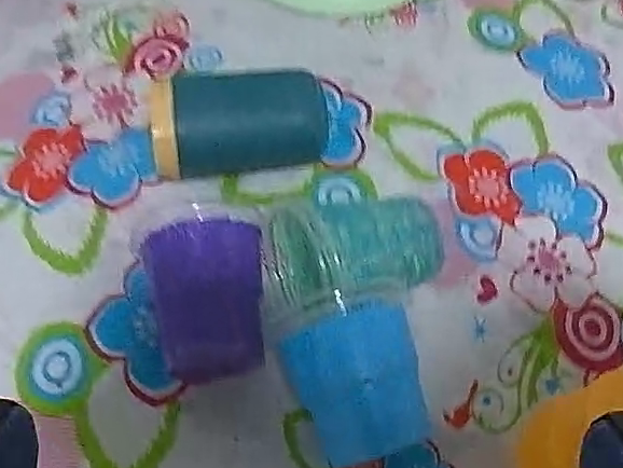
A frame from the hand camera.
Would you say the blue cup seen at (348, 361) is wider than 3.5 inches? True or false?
False.
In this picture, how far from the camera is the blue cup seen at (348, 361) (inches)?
Roughly 11.8 inches.
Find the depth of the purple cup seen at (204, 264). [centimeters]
Roughly 32.5 centimeters.
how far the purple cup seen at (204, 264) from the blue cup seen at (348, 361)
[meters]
Roughly 0.086 meters.
